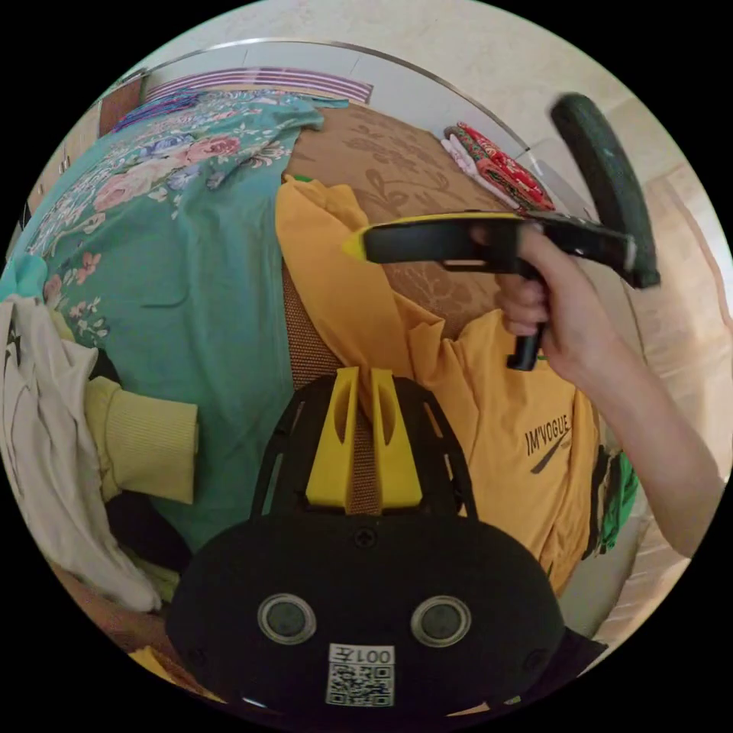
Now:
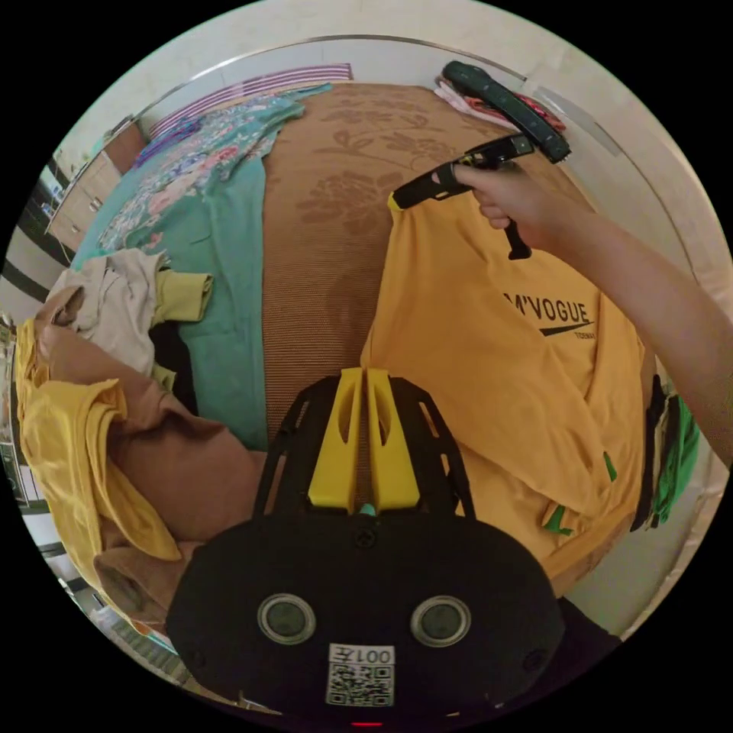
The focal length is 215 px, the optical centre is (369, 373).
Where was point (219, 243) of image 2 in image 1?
[203, 333]
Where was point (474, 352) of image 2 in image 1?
[508, 493]
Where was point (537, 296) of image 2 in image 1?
[540, 424]
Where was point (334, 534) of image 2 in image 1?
on the gripper
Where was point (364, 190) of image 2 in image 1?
[416, 282]
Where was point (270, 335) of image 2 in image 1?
hidden
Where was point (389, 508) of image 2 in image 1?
on the gripper
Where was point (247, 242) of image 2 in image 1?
[259, 345]
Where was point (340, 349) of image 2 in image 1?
hidden
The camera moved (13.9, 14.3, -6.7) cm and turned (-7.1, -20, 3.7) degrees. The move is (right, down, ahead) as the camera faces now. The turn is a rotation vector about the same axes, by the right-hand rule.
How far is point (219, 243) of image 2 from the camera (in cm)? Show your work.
Match in image 1: (203, 333)
Lens distortion: too large to triangulate
Depth ≈ 22.9 cm
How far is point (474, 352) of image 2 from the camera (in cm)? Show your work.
Match in image 1: (508, 493)
Lens distortion: too large to triangulate
Depth ≈ 22.7 cm
